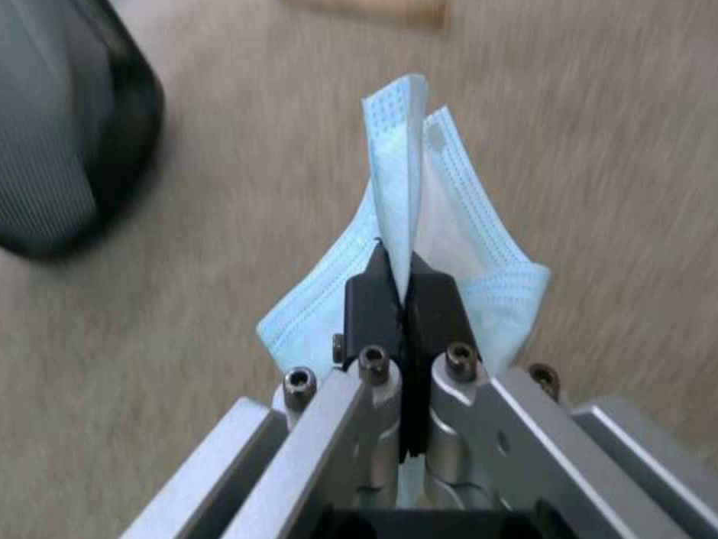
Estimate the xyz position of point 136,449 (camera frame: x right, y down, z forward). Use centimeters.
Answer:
(-14.8, 8.9, 24.4)

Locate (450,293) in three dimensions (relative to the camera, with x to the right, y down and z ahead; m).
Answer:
(0.028, 0.005, 0.116)

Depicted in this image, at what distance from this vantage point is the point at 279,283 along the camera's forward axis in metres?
0.27

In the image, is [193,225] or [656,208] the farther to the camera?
[193,225]

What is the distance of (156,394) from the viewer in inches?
10.22

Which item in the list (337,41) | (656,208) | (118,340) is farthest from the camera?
(337,41)

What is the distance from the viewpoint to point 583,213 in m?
0.21

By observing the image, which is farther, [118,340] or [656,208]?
[118,340]

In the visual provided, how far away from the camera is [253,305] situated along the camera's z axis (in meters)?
0.27

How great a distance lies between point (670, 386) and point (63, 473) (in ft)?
1.18

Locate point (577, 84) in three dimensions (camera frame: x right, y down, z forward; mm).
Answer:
(153, -97, 255)

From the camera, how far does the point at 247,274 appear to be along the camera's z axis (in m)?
0.28

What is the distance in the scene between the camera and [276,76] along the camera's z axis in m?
0.41

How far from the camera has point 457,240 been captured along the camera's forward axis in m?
0.14

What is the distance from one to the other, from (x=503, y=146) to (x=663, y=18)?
0.436 feet

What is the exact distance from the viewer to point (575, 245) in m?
0.20

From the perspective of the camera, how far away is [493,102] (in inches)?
10.87

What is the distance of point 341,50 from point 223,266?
21.6 centimetres

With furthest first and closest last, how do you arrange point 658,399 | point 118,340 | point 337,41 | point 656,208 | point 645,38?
point 337,41, point 118,340, point 645,38, point 656,208, point 658,399

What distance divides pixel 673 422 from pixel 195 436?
0.25 meters

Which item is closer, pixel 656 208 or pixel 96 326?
pixel 656 208

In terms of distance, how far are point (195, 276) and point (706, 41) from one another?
38.1 cm

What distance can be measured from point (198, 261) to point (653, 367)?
30.7cm
